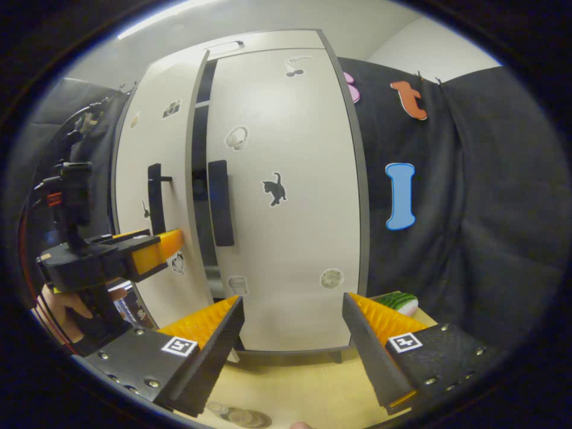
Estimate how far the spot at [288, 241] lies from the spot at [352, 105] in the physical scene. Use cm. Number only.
30.3
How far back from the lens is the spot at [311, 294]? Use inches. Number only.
12.6
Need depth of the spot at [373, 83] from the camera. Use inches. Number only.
23.5
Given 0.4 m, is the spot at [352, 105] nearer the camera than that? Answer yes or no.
Yes
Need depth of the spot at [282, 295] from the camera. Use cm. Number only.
32.3
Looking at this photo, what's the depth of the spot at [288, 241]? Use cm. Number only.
31.2
